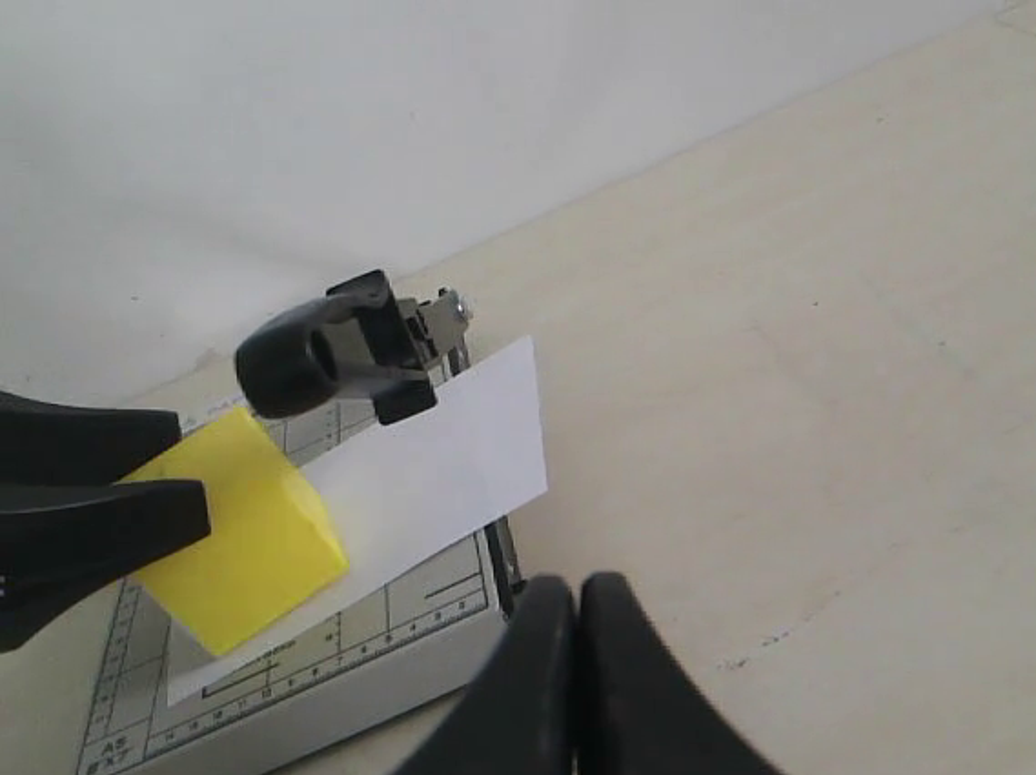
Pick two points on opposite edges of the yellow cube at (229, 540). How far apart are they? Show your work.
Actual size ≈ 8.0 cm
Edges: (168, 451), (282, 616)
Apparent size = √((282 - 168)² + (616 - 451)²) = 201 px
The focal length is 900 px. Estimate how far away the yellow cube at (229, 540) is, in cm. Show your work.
Depth = focal length × actual size / apparent size = 900 × 8.0 / 201 = 35.8 cm
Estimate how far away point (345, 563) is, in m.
0.365
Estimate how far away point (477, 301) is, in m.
0.571
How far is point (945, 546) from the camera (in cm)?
31.8
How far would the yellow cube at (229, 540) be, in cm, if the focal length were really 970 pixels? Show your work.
Depth = focal length × actual size / apparent size = 970 × 8.0 / 201 = 38.6 cm
